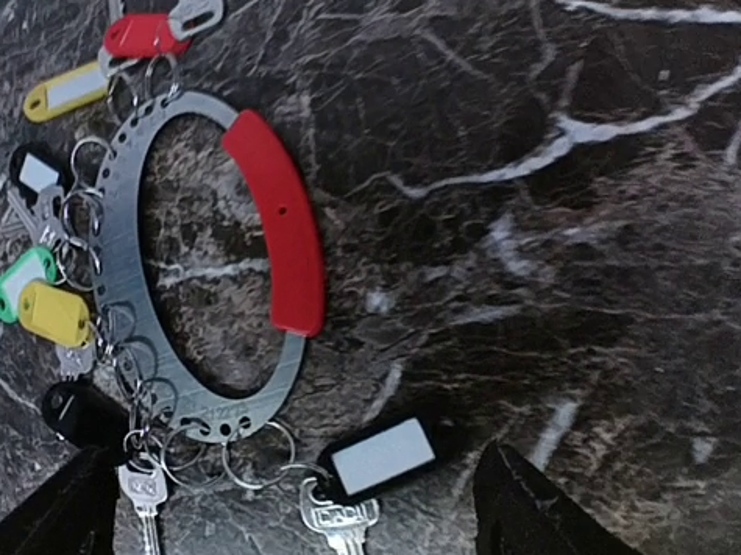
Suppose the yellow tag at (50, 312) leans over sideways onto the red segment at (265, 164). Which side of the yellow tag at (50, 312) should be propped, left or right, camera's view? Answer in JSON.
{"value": "right"}
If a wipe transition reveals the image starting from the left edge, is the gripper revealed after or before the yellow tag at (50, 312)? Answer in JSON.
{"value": "after"}
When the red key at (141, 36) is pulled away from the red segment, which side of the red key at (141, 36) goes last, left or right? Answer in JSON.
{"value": "right"}
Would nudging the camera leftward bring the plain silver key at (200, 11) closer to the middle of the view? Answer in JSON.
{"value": "yes"}
